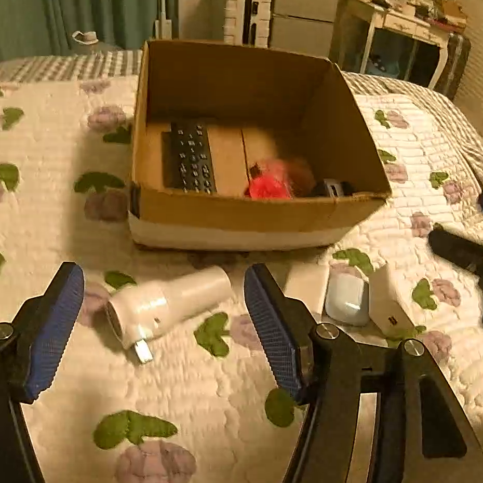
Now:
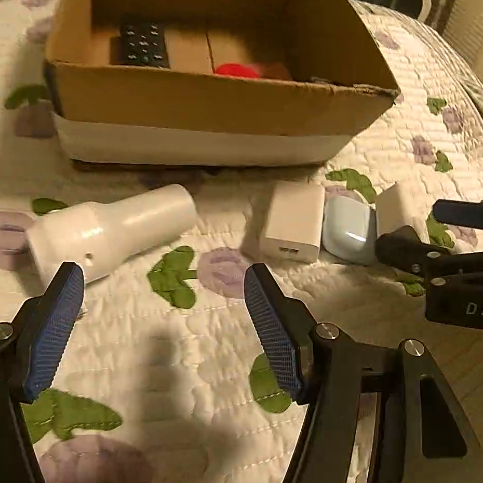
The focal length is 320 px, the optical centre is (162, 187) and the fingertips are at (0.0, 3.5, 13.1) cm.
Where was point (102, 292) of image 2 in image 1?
[160, 344]
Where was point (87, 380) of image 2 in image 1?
[152, 404]
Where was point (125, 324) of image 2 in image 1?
[178, 367]
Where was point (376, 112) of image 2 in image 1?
[372, 209]
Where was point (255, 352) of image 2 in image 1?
[269, 386]
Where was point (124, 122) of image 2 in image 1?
[183, 225]
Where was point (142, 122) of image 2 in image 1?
[196, 225]
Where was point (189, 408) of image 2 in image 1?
[222, 424]
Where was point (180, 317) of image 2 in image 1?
[217, 362]
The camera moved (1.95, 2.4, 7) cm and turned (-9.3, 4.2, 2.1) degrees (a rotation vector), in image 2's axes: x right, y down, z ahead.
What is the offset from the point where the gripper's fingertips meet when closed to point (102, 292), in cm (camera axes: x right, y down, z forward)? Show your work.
In image 1: (160, 344)
Lens distortion: too large to triangulate
Depth by eye: about 17.1 cm
Right of the camera: about -3.4 cm
Down from the camera: about 5.9 cm
From the fingertips = (right, down, depth) - fingertips = (-3.4, 5.9, 17.1) - (0.0, 3.5, 13.1) = (-3.4, 2.4, 4.0) cm
Would the fingertips close on that exact spot? no
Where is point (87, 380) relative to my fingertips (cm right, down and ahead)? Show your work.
In image 1: (152, 404)
Lens distortion: too large to triangulate
Depth by eye: about 13.2 cm
Right of the camera: about -3.6 cm
Down from the camera: about 9.4 cm
From the fingertips = (right, down, depth) - fingertips = (-3.6, 9.4, 13.2) - (0.0, 3.5, 13.1) = (-3.6, 5.9, 0.1) cm
Would the fingertips close on that exact spot? no
